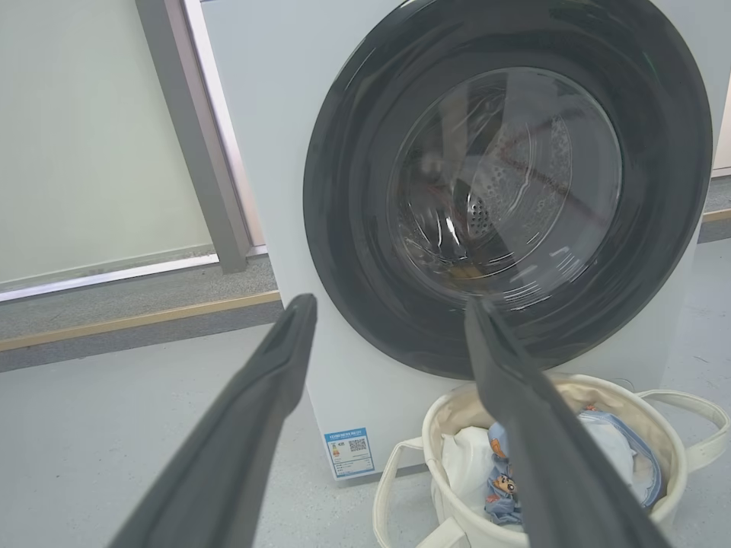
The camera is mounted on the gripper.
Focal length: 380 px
Q: Determine the 3D coordinates of the blue label in the camera frame, defined as x right, y down, z forward, and express them in centimeters.
A: (-8.0, 31.3, 62.0)
Q: What are the camera-frame x, y, z coordinates of the wooden strip, in centimeters? The axes are x right, y down, z forward.
A: (-68.4, 15.1, 123.3)
